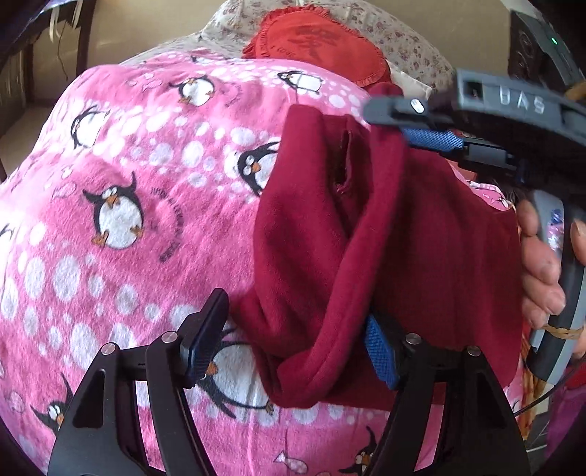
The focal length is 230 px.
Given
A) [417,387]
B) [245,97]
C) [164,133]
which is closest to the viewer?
[417,387]

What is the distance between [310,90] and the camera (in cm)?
20.1

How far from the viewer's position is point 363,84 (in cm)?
46.1

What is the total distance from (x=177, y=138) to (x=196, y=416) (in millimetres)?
185

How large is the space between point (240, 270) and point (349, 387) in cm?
9.6

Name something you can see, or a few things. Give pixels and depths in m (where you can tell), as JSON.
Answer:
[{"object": "pink penguin blanket", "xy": [109, 164], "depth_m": 0.120}, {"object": "dark red garment", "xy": [421, 238]}]

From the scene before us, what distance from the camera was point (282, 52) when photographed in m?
0.44

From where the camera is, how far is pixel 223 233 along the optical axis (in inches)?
5.49

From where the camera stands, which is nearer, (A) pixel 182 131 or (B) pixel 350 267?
(B) pixel 350 267

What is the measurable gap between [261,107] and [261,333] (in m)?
0.18

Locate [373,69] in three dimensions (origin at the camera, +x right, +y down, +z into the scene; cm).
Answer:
(22.4, -45.6, 44.7)

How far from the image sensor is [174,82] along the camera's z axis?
6.14 inches

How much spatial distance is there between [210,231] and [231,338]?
0.218 feet

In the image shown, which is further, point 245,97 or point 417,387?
point 245,97

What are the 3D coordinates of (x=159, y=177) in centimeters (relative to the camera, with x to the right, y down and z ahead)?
(-8.9, -4.3, 13.3)

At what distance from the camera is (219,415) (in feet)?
0.30

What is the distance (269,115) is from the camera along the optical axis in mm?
171

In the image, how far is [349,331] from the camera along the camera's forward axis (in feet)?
0.29
